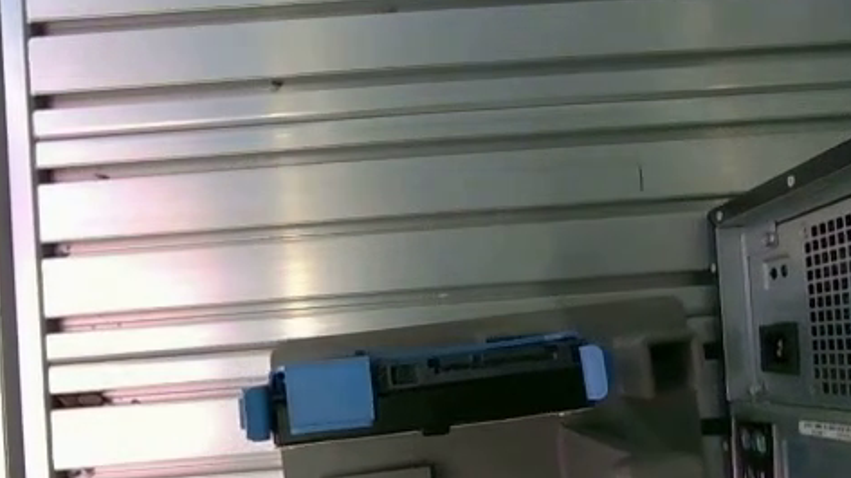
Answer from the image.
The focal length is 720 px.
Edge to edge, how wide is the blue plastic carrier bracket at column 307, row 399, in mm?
About 26 mm
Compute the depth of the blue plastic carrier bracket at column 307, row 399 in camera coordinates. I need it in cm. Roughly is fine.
About 22 cm
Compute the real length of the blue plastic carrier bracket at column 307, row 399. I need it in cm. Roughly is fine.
About 11 cm
